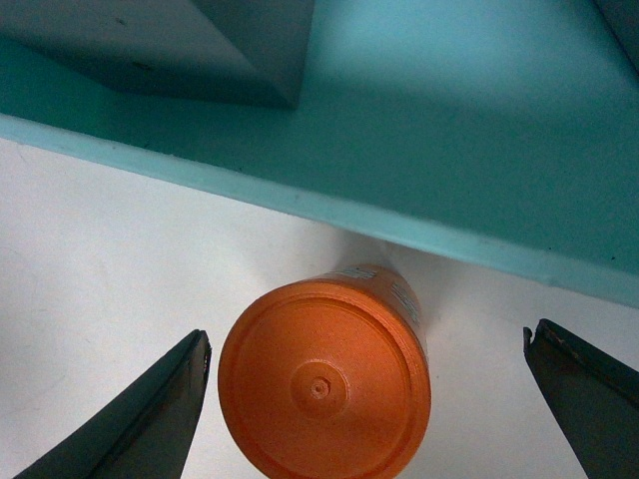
Find: distance between gripper tips and the orange cylinder. I need it in centimetres. Leave out the unit. Answer: 2
